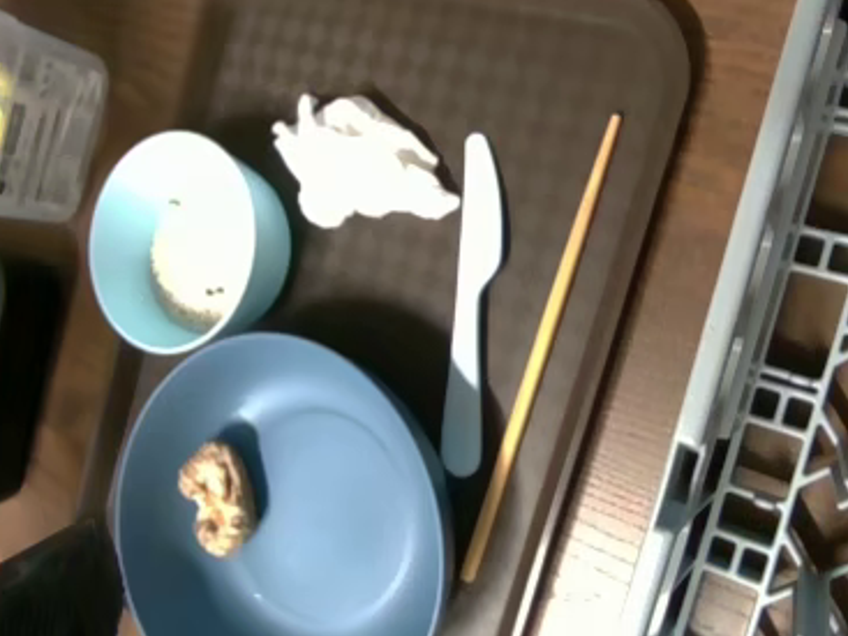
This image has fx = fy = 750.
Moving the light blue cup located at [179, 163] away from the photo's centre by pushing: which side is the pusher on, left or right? Right
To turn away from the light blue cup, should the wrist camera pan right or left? Right
